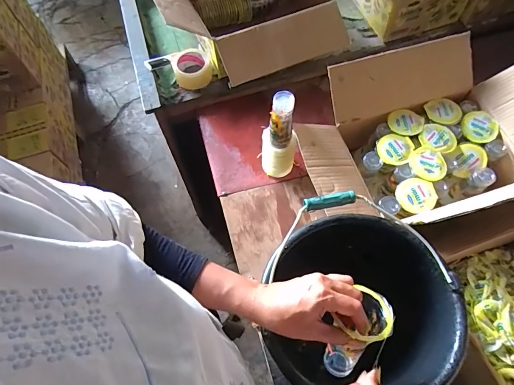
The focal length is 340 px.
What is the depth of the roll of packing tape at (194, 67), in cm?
90.6
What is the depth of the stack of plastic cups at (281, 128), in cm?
73.6
